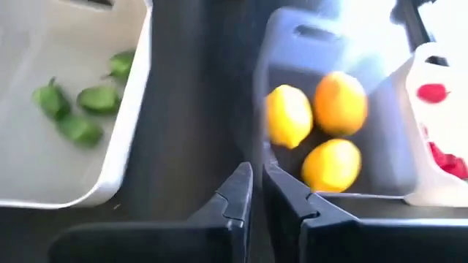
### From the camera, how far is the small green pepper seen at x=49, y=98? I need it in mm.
The small green pepper seen at x=49, y=98 sits about 214 mm away.

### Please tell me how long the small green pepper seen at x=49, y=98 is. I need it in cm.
Probably 3.2 cm.

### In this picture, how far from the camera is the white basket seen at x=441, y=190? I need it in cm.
Somewhere near 24.7 cm.

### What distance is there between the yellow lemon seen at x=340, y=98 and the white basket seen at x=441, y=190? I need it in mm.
Estimated: 141 mm.

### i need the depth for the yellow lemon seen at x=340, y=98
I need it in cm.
Roughly 25.9 cm from the viewpoint.

